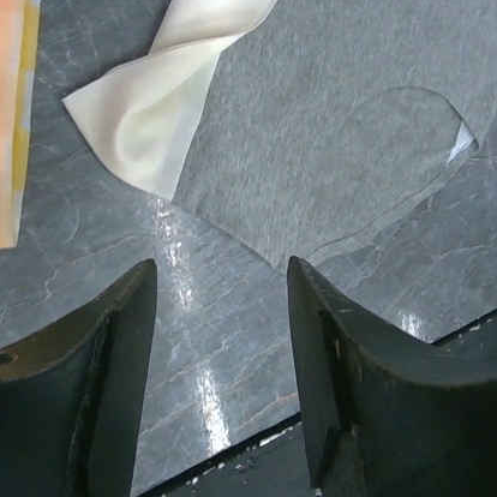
Query: If the white strip at (138,115) is the target, is a leftward correction in the camera view the wrong move?
Result: no
Query: If you faced the camera, which of your ears, right or left, would be nearer to the white strip at (138,115)?
Result: right
